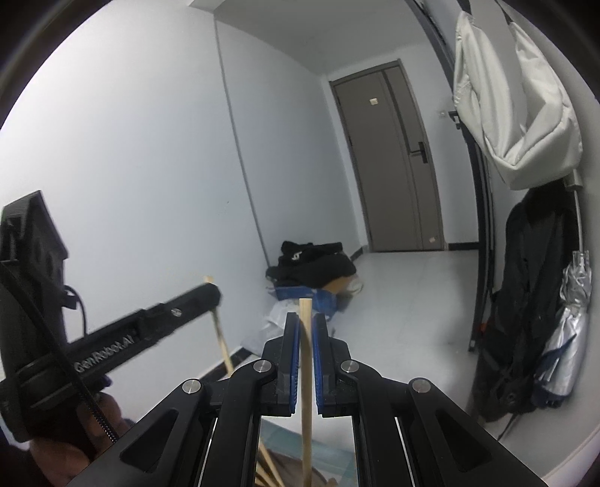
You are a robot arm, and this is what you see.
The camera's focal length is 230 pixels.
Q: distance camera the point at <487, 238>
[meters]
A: 0.64 metres
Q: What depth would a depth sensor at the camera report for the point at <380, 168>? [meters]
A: 2.17 metres
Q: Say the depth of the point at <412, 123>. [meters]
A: 1.79 metres
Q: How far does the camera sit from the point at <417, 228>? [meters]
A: 2.20 metres
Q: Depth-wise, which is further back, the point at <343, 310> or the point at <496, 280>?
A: the point at <343, 310>
